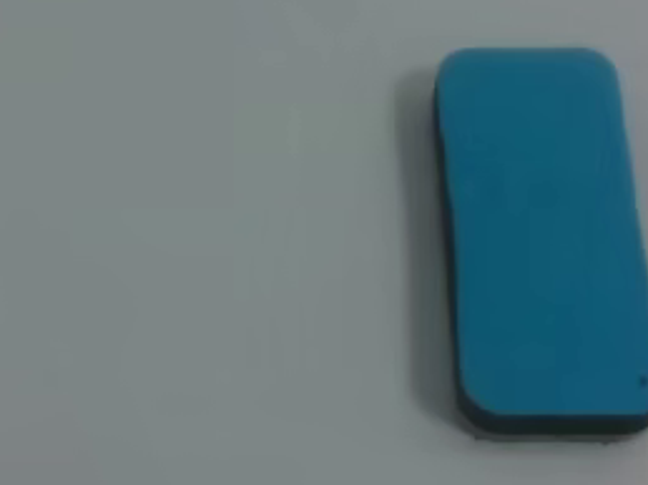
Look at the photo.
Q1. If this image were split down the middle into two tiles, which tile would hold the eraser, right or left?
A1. Right.

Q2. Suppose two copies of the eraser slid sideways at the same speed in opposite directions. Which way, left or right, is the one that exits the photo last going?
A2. Left.

